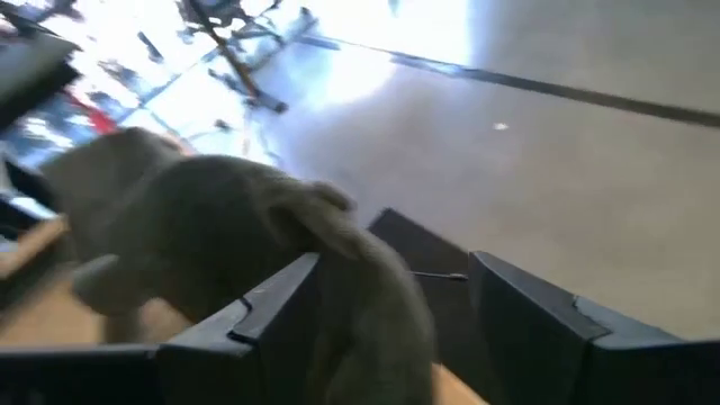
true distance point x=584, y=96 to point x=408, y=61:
1.04m
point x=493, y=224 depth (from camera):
1.30m
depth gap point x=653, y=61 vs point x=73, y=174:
1.19m
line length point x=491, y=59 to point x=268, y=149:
1.35m
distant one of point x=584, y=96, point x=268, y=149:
point x=268, y=149
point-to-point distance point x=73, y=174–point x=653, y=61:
1.96m
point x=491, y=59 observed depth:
1.93m
